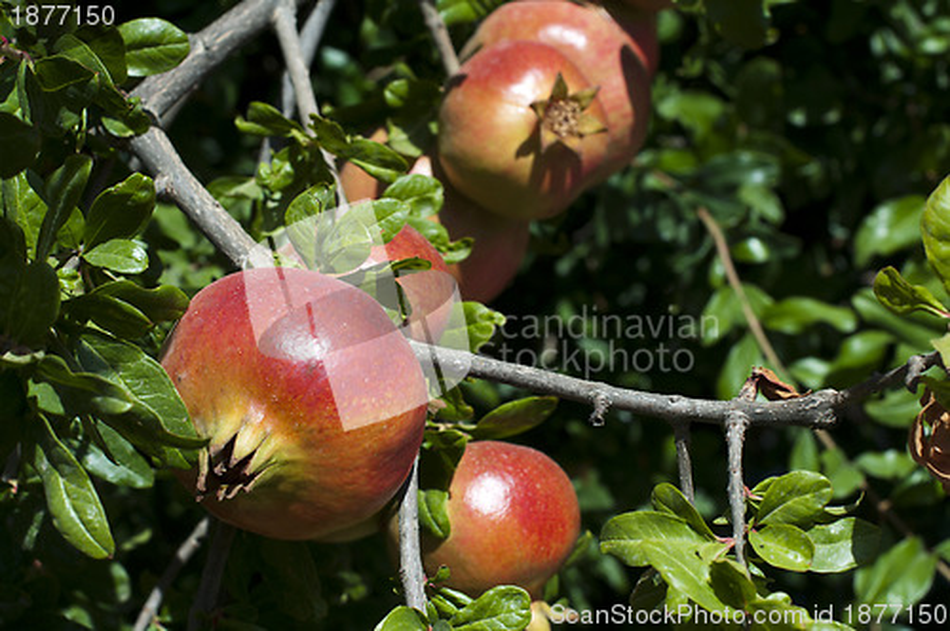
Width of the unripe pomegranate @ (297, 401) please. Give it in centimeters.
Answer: Approximately 8.5 cm.
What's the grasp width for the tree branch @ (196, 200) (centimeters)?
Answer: Looks like 1.0 cm.
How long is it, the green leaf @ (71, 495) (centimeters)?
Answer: Around 4.4 cm long.
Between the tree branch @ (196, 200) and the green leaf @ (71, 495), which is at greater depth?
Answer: Farther: the tree branch
